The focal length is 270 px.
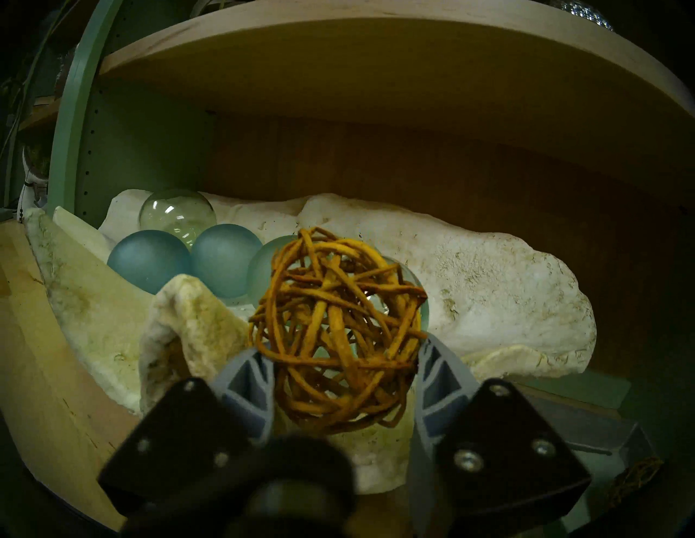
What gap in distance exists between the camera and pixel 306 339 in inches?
3.69

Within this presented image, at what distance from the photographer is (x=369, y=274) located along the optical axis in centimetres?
10.7

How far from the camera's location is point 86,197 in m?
0.344

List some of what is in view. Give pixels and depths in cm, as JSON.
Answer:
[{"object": "bowl", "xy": [487, 285], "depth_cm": 21.3}]

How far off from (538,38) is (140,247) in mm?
358

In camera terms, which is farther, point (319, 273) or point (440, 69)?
point (440, 69)

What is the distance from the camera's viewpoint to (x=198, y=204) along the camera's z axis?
0.346 metres

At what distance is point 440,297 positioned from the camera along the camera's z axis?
0.239 meters

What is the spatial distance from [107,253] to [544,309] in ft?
1.423

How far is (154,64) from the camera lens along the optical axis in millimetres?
252

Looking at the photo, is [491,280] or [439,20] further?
[491,280]

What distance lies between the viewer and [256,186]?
511 mm

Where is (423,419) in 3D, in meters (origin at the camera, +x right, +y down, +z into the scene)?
(0.022, 0.042, 0.068)

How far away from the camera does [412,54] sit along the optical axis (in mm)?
179

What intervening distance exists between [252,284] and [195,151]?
40.3 cm

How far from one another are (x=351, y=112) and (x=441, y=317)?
0.314 metres

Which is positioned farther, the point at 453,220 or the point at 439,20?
the point at 453,220

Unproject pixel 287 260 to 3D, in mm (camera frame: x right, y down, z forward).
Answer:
(-23, -3, 110)
